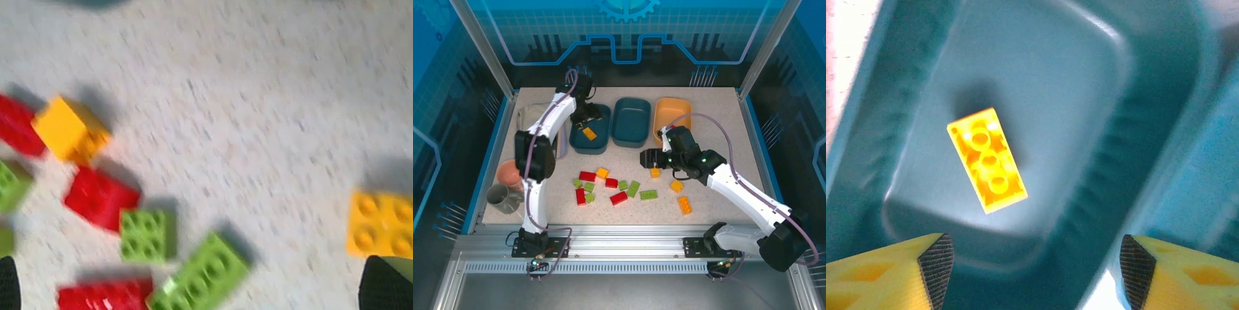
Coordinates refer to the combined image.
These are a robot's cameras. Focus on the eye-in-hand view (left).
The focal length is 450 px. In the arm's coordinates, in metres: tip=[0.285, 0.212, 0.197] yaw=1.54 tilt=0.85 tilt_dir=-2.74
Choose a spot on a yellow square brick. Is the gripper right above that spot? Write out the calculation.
Yellow square brick: at (383, 223)
Spot straight below the gripper: (327, 258)
Error right in the picture: about 0.032 m
Error up in the picture: about 0.017 m
Picture right, in the arm's axes = (cos(yaw), sin(yaw)) = (cos(1.54), sin(1.54)) = (0.031, 1.000)
Picture up, in the arm's axes = (-sin(yaw), cos(yaw)) = (-1.000, 0.031)
Move = error right * picture right + error up * picture up = 0.032 * (0.031, 1.000) + 0.017 * (-1.000, 0.031) = (-0.016, 0.033) m
Goal = tip + move = (0.285, 0.212) + (-0.016, 0.033) = (0.269, 0.245) m
Distance to move = sqrt((-0.016)^2 + 0.033^2) = 0.037 m
Lined up (within 0.02 m)? 0.037 >= 0.02, so no
